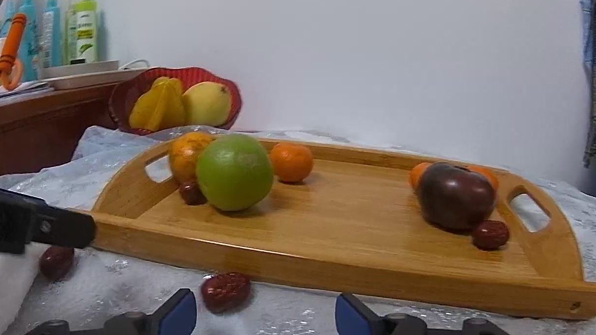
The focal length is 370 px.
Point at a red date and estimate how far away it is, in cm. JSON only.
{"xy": [226, 291], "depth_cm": 19.1}
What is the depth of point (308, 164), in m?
0.335
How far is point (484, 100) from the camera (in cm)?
60.0
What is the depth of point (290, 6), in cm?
65.2
